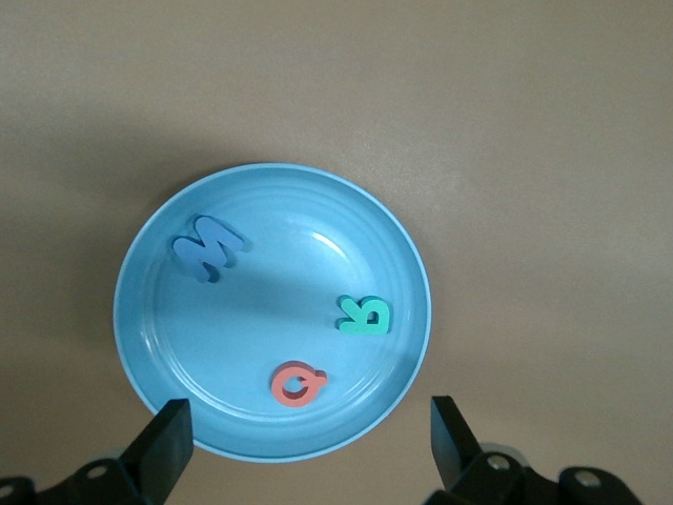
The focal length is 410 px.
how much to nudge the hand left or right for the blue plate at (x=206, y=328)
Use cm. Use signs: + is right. -7.6
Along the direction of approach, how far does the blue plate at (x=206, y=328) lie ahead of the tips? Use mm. 109
